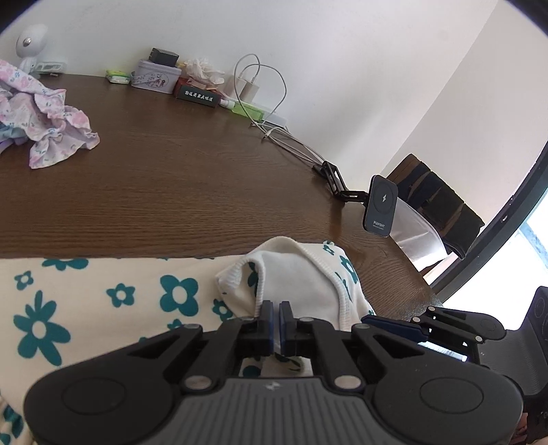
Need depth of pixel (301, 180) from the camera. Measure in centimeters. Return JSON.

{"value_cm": 43.7}

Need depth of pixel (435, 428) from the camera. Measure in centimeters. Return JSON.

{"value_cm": 3.7}

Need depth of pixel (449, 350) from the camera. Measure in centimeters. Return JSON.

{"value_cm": 17.1}

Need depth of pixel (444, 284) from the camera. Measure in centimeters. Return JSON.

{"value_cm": 104.2}

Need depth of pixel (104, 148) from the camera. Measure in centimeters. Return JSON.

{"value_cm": 22.7}

